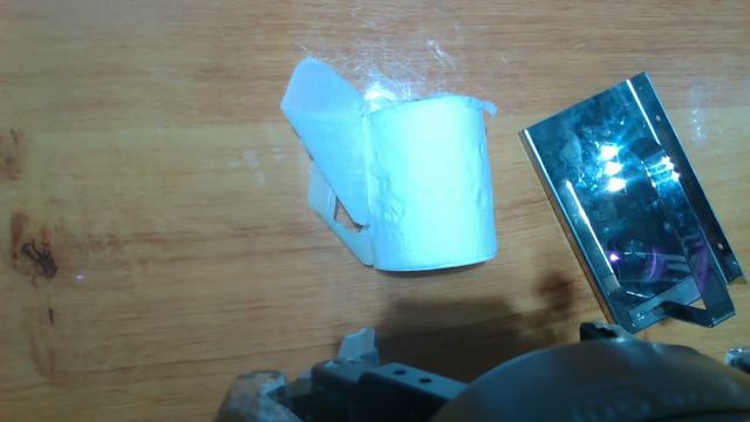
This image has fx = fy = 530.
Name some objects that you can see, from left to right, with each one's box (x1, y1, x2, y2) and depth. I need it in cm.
white paper roll: [364, 95, 497, 271]; 34.0 cm
shiny metal bracket: [519, 74, 744, 333]; 41.4 cm

